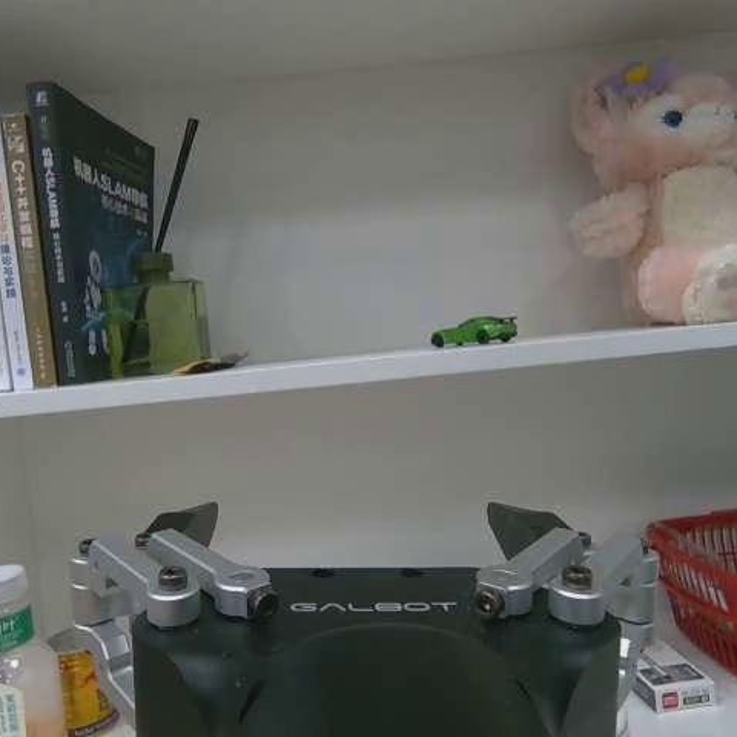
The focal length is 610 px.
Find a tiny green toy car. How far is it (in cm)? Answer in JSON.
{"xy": [482, 329], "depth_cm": 52.6}
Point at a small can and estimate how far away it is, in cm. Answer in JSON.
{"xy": [91, 714], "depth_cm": 57.4}
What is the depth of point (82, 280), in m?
0.527
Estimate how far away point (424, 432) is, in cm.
70.4
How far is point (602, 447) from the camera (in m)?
0.704
